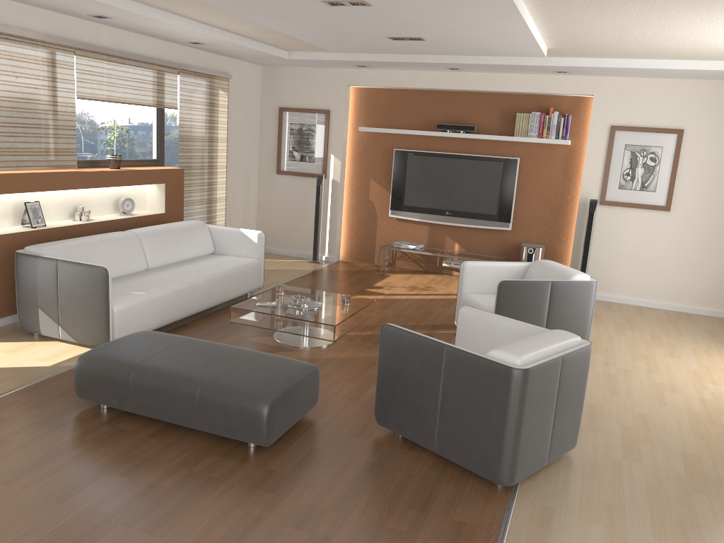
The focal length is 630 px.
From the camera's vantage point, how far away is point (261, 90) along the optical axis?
27.6 feet

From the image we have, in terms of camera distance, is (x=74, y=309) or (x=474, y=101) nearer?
(x=74, y=309)

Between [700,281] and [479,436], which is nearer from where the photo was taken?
[479,436]

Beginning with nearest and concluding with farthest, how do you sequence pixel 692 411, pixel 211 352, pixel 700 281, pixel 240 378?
pixel 240 378 < pixel 211 352 < pixel 692 411 < pixel 700 281

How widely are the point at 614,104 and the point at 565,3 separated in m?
3.31

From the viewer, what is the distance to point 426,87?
7646 mm

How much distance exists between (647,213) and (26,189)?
6.22 m

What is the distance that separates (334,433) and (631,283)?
4928 millimetres

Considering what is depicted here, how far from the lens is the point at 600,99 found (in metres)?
6.99

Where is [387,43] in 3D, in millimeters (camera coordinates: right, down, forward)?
(233, -2056, 5653)

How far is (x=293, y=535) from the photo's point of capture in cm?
266

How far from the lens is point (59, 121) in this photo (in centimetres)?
539

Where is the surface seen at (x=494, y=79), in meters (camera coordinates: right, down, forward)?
(1.55, -2.25, 7.35)

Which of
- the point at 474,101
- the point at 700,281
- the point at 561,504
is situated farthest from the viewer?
the point at 474,101

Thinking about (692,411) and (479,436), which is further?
(692,411)

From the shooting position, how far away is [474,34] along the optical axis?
488 centimetres

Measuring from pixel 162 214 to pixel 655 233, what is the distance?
5437 mm

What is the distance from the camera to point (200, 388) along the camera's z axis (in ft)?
10.9

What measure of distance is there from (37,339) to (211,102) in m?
3.70

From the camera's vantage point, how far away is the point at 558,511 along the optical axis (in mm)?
2970

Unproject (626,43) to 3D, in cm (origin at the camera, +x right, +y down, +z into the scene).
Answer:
(223, -192, 528)

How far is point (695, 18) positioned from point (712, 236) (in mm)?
3351

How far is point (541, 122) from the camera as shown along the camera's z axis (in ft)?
24.0
